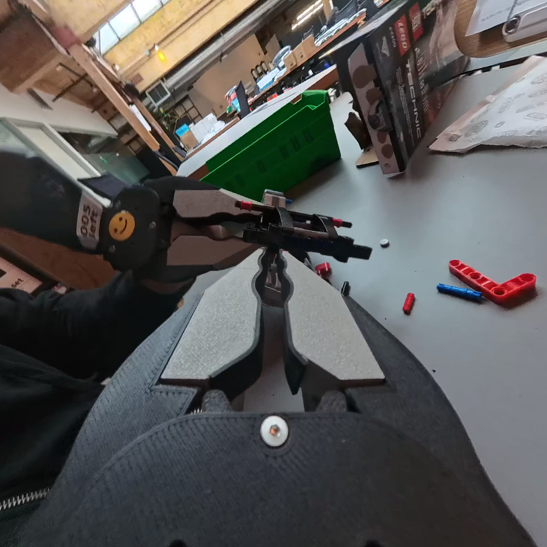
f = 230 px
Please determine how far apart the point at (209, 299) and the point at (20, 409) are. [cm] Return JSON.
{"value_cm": 26.9}

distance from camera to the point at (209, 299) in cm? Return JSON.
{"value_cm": 9.3}

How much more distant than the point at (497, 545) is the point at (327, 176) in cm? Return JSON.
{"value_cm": 35.7}

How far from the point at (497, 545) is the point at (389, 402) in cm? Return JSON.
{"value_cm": 2.5}

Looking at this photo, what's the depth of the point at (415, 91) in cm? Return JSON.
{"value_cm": 28.1}

